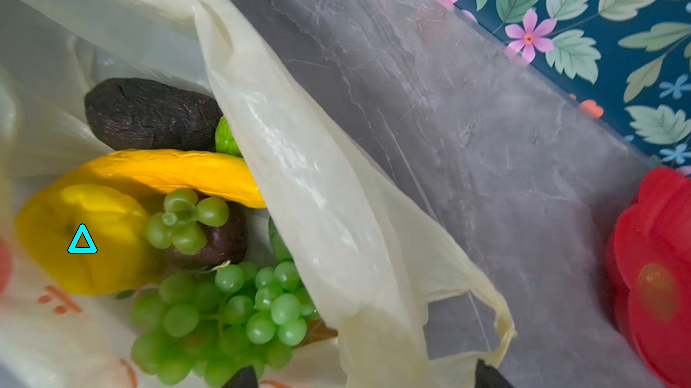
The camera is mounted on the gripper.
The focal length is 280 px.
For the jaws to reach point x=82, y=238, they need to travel 16.4 centimeters left, 0.4 centimeters up and 8.4 centimeters forward.
